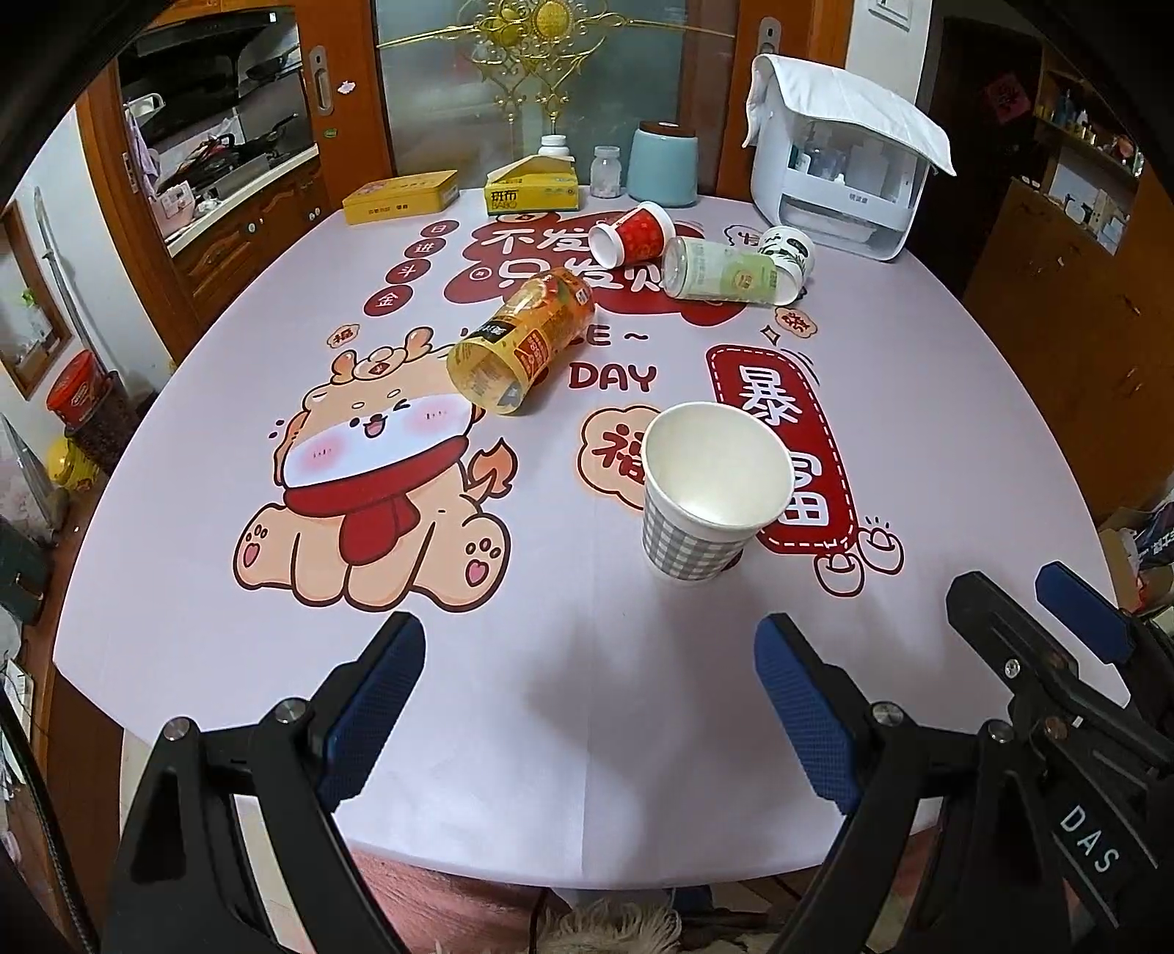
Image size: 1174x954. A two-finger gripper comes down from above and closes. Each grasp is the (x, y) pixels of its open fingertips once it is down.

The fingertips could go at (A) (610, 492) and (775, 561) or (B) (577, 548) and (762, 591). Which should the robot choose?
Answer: A

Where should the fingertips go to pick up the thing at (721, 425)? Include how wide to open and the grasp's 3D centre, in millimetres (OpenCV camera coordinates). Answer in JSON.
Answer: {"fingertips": [[623, 476], [776, 542]], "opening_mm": 90, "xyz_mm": [61, 6, 233]}

